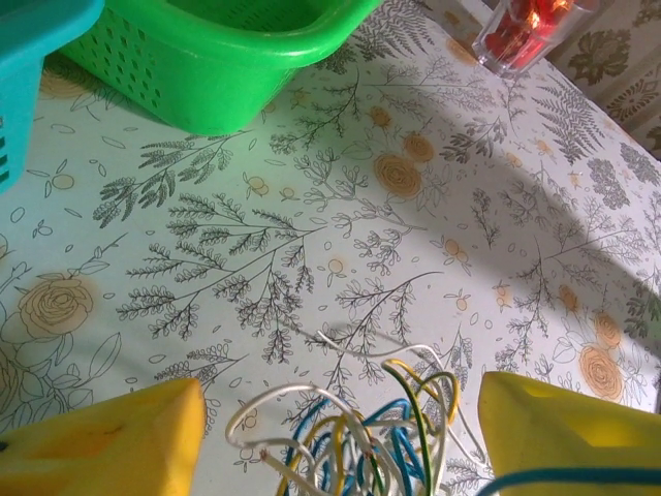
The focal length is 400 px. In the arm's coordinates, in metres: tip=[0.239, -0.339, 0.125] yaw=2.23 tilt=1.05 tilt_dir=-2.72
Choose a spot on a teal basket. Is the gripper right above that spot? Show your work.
Teal basket: pixel (35, 26)
Going straight down, the gripper lands at: (250, 443)
Error right in the image ≈ -0.091 m
Error up in the image ≈ 0.090 m
Image right, in the arm's axes = (cos(yaw), sin(yaw)) = (cos(2.23), sin(2.23)) = (-0.612, 0.790)
Image up, in the arm's axes = (-sin(yaw), cos(yaw)) = (-0.790, -0.612)
Move = error right · image right + error up · image up = -0.091 · (-0.612, 0.790) + 0.090 · (-0.790, -0.612) = (-0.015, -0.127) m
Goal = tip + move = (0.239, -0.339) + (-0.015, -0.127) = (0.224, -0.466) m
Length of the move = √((-0.015)² + (-0.127)²) = 0.128 m
Lined up (within 0.02 m)? 0.128 ≥ 0.02, so no
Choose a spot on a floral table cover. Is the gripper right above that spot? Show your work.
Floral table cover: pixel (414, 196)
Going straight down, the gripper lands at: (250, 443)
Error right in the image ≈ 0.102 m
Error up in the image ≈ 0.164 m
Image right, in the arm's axes = (cos(yaw), sin(yaw)) = (cos(2.23), sin(2.23)) = (-0.612, 0.790)
Image up, in the arm's axes = (-sin(yaw), cos(yaw)) = (-0.790, -0.612)
Move = error right · image right + error up · image up = 0.102 · (-0.612, 0.790) + 0.164 · (-0.790, -0.612) = (-0.192, -0.020) m
Goal = tip + move = (0.239, -0.339) + (-0.192, -0.020) = (0.047, -0.359) m
Length of the move = √((-0.192)² + (-0.020)²) = 0.193 m
Lined up (within 0.02 m)? 0.193 ≥ 0.02, so no
